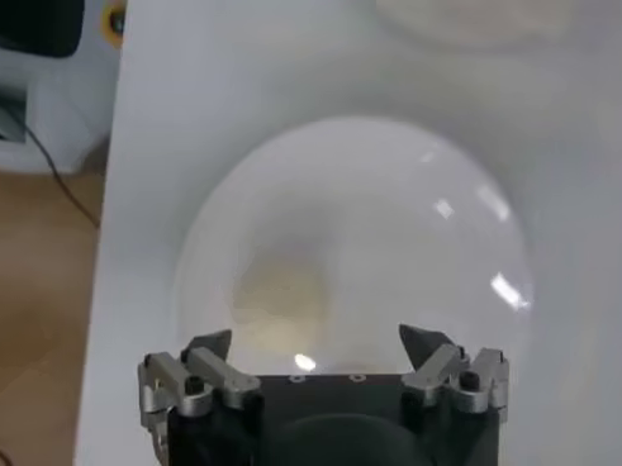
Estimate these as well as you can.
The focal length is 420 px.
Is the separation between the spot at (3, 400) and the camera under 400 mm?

Nope.

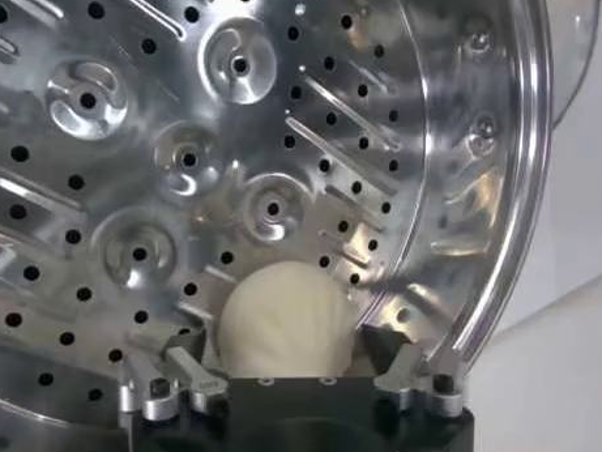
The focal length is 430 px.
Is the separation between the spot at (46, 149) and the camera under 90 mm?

Nope.

